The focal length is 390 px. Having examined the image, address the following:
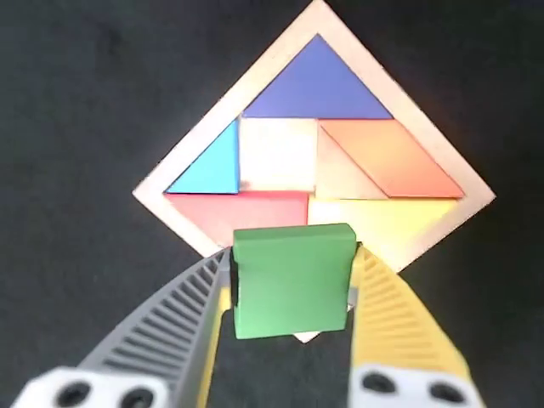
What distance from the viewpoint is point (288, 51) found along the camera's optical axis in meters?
0.162

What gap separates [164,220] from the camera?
0.191m

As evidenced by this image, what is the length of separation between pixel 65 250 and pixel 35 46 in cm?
10.0

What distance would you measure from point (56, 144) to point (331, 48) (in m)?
0.134

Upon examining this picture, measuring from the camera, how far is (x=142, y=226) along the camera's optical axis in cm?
19.5

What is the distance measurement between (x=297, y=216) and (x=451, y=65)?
0.302ft

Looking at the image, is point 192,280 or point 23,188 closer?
point 192,280

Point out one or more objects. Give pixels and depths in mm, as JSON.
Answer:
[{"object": "tan triangle", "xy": [338, 175], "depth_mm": 179}]

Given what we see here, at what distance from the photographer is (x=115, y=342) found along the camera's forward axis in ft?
0.283

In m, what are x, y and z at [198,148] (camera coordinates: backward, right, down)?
(-0.179, -0.030, -0.024)

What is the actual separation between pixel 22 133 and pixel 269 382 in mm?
184

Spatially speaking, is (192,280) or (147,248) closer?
(192,280)

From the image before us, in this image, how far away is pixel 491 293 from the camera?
197mm

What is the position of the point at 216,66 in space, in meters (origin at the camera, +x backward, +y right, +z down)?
(-0.169, -0.020, -0.058)

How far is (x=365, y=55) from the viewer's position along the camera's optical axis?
16.0 centimetres

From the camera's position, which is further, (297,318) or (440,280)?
(440,280)

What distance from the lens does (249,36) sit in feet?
0.540

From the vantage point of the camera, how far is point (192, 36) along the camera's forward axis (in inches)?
6.53
